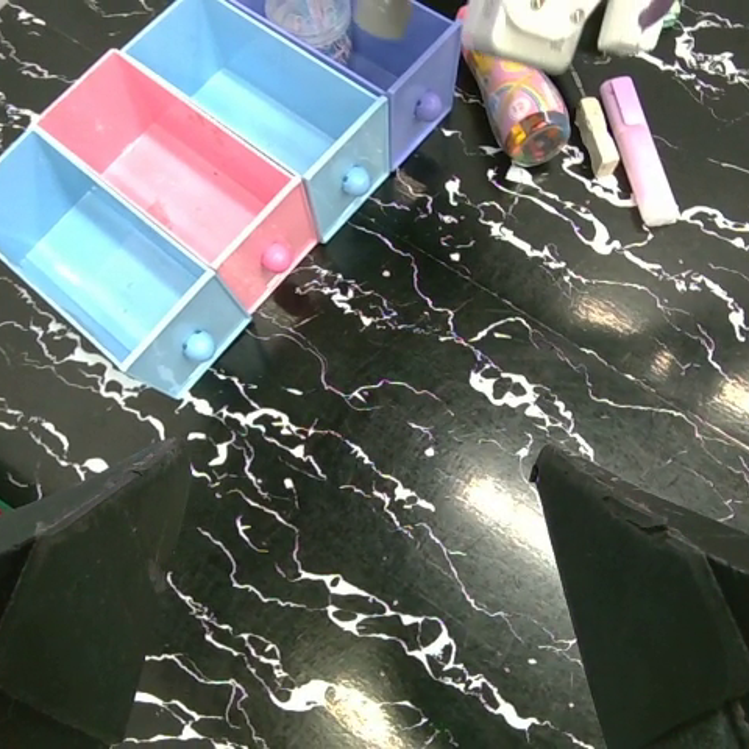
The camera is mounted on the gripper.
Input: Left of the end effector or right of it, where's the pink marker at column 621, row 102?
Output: right
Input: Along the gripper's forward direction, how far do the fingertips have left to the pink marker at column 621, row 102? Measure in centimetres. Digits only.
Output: 34.8
